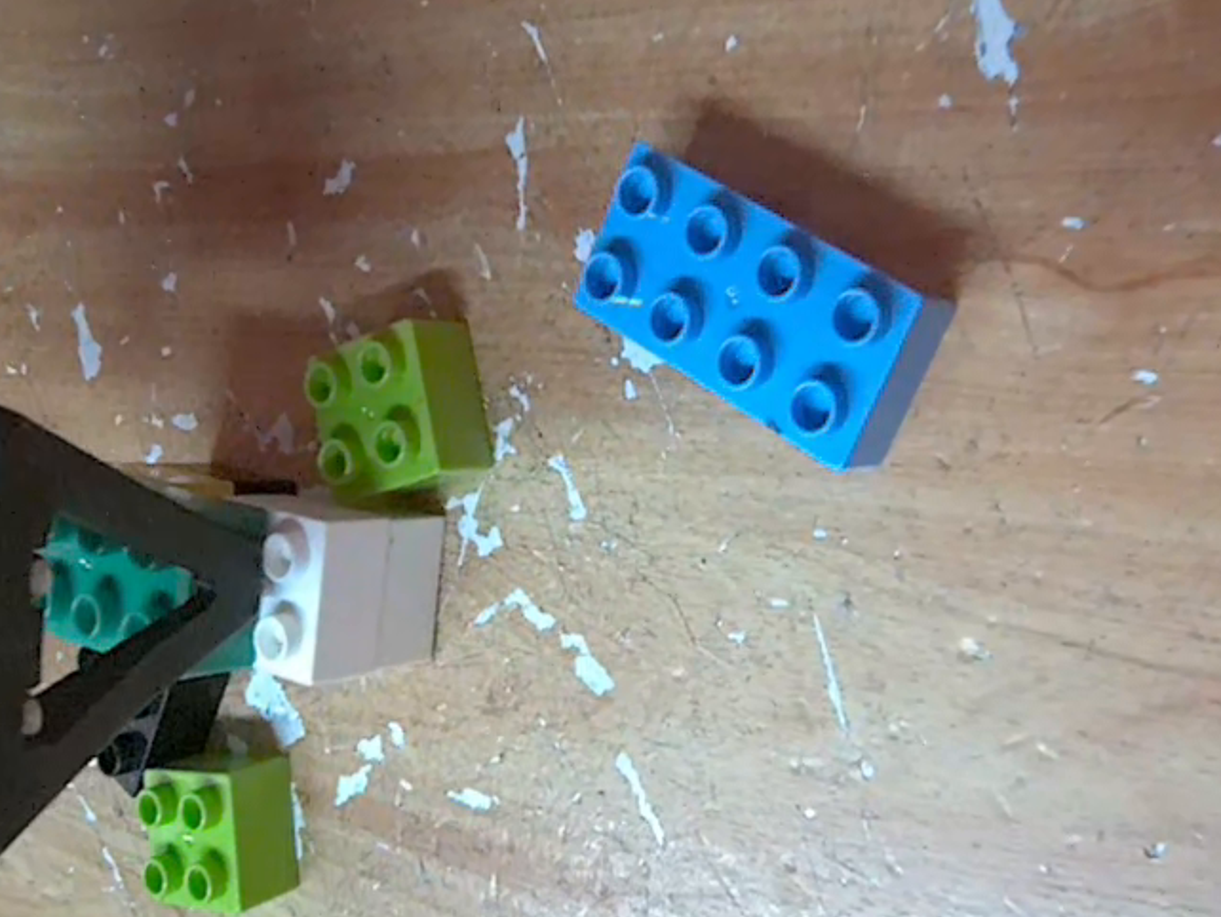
> How far does the blue brick extend at its longest?
A) 34 millimetres
B) 66 millimetres
C) 126 millimetres
B) 66 millimetres
> How wide do my fingers need to spread to hold the blue brick?
A) 30 millimetres
B) 51 millimetres
A) 30 millimetres
